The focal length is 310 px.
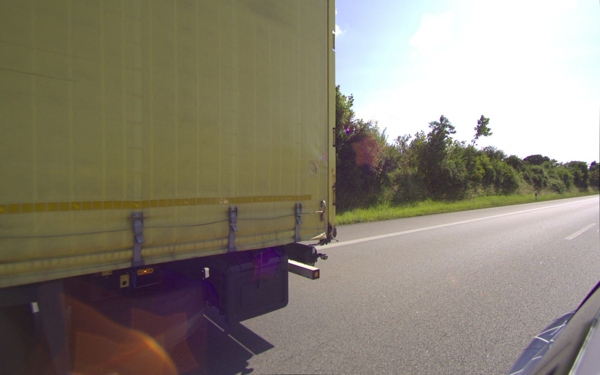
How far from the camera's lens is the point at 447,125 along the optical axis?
25.2m

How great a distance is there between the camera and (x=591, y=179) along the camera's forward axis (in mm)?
77779

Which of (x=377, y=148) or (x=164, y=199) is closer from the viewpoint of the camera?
(x=164, y=199)

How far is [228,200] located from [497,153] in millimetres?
50691

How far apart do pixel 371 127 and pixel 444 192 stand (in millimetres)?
12436

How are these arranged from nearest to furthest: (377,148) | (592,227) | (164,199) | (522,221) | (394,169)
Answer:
(164,199) → (592,227) → (522,221) → (377,148) → (394,169)

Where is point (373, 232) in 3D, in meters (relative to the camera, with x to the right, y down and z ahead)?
(2.43, 1.46, 9.78)

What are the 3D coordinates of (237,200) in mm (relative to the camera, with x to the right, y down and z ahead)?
(-458, 124, 2419)

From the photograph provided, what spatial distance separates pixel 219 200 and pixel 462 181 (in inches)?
1168

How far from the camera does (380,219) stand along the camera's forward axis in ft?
44.8

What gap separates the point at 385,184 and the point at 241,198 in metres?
19.3

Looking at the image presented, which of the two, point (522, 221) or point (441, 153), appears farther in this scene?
point (441, 153)

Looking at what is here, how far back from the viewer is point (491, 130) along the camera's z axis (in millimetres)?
33952

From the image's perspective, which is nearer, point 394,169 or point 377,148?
point 377,148

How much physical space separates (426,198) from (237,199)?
76.0ft

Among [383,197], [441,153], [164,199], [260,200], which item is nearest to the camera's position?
[164,199]

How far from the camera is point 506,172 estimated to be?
3656cm

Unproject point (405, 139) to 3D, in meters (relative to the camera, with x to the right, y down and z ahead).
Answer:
(10.82, -4.19, 30.64)

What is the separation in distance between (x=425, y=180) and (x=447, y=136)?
13.6 feet

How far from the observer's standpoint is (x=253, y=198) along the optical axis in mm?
2491

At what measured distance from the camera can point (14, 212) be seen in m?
1.63

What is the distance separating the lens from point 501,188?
1350 inches

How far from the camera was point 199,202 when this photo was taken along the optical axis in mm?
2247
